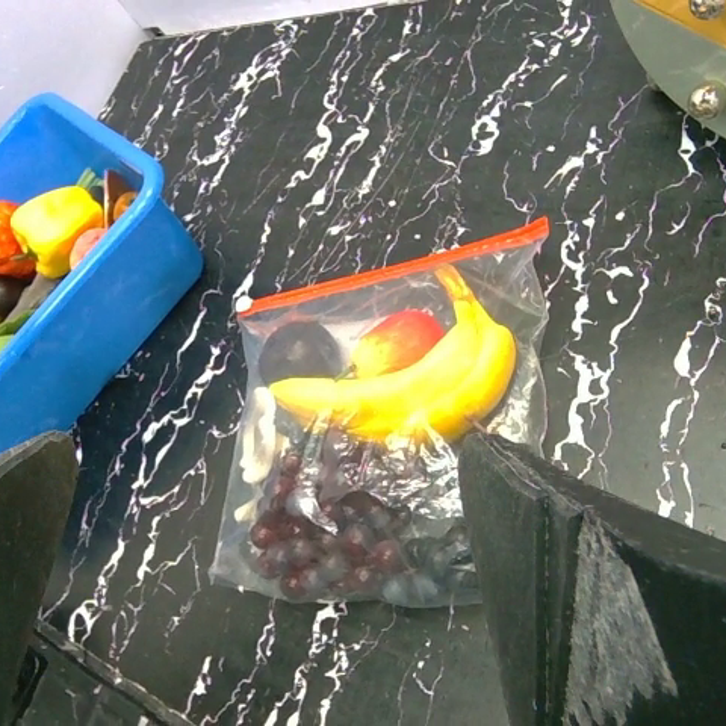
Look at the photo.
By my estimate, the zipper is 467 mm from the camera.
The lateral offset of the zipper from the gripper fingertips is 180 mm to the right.
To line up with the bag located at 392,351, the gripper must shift right.
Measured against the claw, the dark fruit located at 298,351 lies right.
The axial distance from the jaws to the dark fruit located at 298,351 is 248 mm.
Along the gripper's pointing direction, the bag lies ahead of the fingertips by 208 mm.
